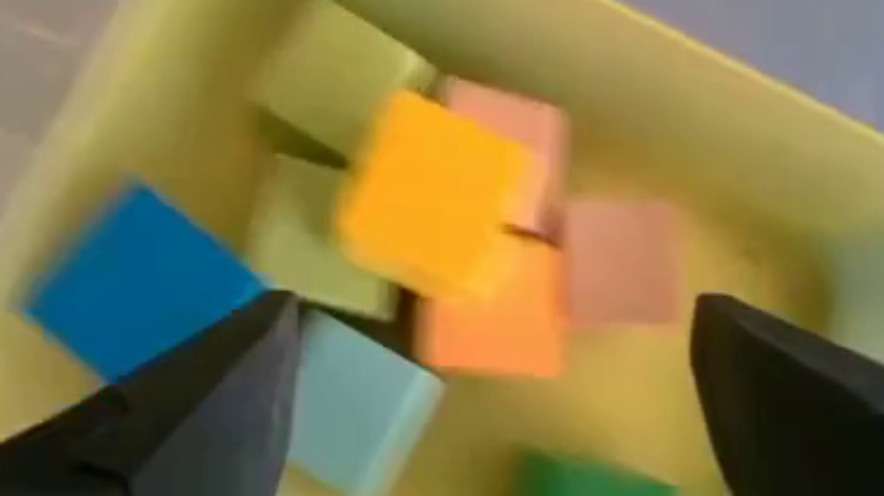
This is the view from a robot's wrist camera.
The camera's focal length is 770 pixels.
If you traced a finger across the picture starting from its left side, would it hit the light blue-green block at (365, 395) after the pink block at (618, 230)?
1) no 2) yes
1) no
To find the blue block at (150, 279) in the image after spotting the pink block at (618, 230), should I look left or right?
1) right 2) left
2) left
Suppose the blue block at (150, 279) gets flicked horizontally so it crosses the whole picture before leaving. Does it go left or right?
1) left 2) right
2) right
